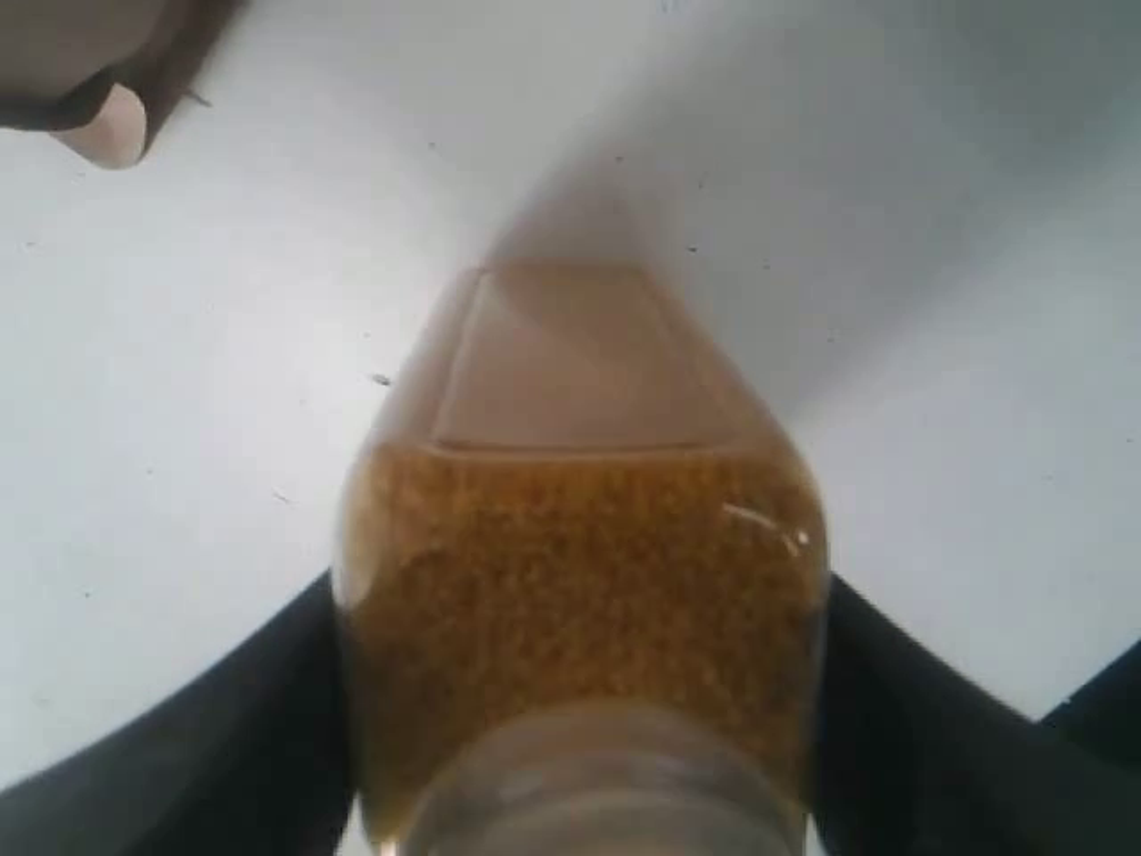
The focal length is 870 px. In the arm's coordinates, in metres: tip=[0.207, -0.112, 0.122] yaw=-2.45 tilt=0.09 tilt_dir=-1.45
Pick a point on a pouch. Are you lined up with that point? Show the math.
Pouch: at (107, 74)
Where the gripper would land: (554, 394)
Error right in the picture ≈ -0.083 m
Error up in the picture ≈ 0.074 m
Picture right, in the arm's axes = (cos(yaw), sin(yaw)) = (cos(-2.45), sin(-2.45)) = (-0.770, -0.638)
Picture up, in the arm's axes = (-sin(yaw), cos(yaw)) = (0.638, -0.770)
Move = error right × picture right + error up × picture up = -0.083 × (-0.770, -0.638) + 0.074 × (0.638, -0.770) = (0.111, -0.004) m
Goal = tip + move = (0.207, -0.112) + (0.111, -0.004) = (0.318, -0.116) m
Distance to move = √(0.111² + (-0.004)²) = 0.111 m
Lined up (within 0.02 m)? 0.111 ≥ 0.02, so no
